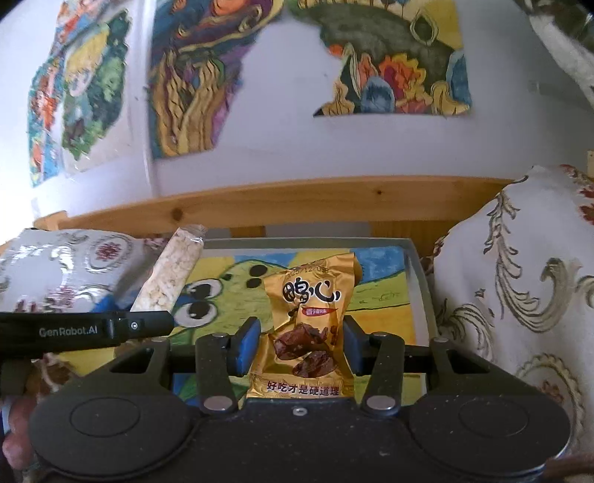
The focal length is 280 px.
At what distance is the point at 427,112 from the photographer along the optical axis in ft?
1.071

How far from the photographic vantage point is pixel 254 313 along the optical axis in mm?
284

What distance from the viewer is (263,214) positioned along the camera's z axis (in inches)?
14.06

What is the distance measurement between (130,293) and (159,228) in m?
0.121

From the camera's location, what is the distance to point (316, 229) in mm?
352

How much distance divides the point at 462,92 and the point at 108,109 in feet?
2.064

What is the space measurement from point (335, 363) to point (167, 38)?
1.783 ft

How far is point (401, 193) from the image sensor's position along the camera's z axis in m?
0.312

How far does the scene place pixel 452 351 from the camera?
0.077 metres

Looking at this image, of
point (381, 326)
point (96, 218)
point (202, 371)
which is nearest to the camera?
point (202, 371)

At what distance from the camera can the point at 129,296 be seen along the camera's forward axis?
0.307 meters

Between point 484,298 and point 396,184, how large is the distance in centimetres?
17.6

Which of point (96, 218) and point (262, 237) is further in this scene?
point (96, 218)

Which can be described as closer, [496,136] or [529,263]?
[529,263]

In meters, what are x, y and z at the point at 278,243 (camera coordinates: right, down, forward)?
(-0.029, -0.016, 0.357)

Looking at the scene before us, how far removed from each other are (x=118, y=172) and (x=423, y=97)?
0.548m

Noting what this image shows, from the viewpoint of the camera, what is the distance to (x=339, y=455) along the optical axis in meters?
0.041

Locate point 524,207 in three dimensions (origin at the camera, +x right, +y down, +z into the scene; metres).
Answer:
(0.202, -0.044, 0.188)

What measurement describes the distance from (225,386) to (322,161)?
1.195 feet

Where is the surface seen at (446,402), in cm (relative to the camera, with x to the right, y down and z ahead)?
(3.4, 3.4, 5.2)

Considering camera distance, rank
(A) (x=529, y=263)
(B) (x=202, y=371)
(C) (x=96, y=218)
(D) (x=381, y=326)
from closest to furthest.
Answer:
(B) (x=202, y=371)
(A) (x=529, y=263)
(D) (x=381, y=326)
(C) (x=96, y=218)

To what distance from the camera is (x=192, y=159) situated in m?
0.412
